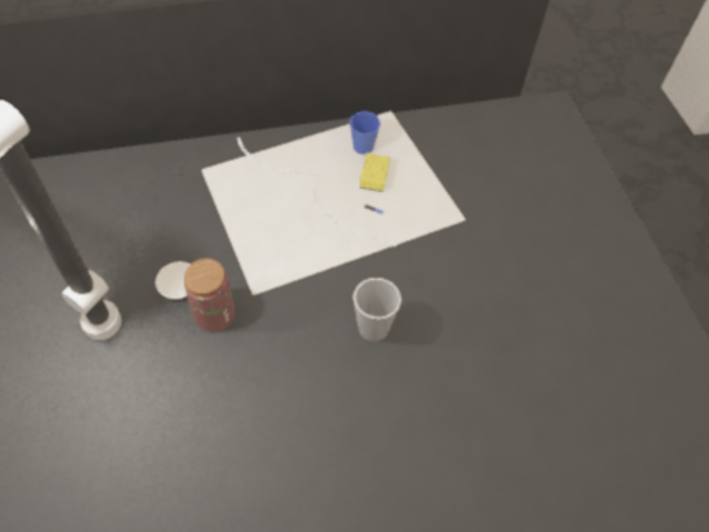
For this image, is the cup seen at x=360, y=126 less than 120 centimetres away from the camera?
No.
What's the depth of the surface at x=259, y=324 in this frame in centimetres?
The surface at x=259, y=324 appears at a camera distance of 135 centimetres.
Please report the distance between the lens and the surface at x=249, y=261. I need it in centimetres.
The camera sees the surface at x=249, y=261 at a depth of 143 centimetres.
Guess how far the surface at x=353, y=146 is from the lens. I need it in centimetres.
The surface at x=353, y=146 appears at a camera distance of 160 centimetres.
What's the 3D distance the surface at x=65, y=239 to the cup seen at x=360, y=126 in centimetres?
Going straight from the surface at x=65, y=239 to the cup seen at x=360, y=126 covers 77 centimetres.
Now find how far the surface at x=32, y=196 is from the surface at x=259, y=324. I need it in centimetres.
The real-world distance between the surface at x=259, y=324 and the surface at x=32, y=196 is approximately 53 centimetres.
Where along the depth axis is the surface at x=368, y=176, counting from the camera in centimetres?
Relative to the camera, the surface at x=368, y=176 sits at a depth of 153 centimetres.
